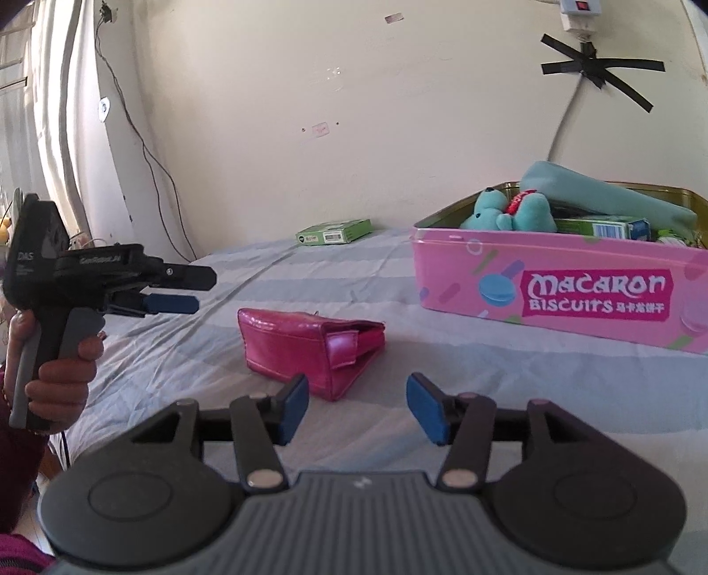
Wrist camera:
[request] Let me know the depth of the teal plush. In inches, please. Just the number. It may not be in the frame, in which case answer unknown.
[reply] 9.9
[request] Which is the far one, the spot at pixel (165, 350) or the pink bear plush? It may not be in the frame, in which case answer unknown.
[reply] unknown
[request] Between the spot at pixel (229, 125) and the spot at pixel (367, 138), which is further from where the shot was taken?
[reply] spot at pixel (229, 125)
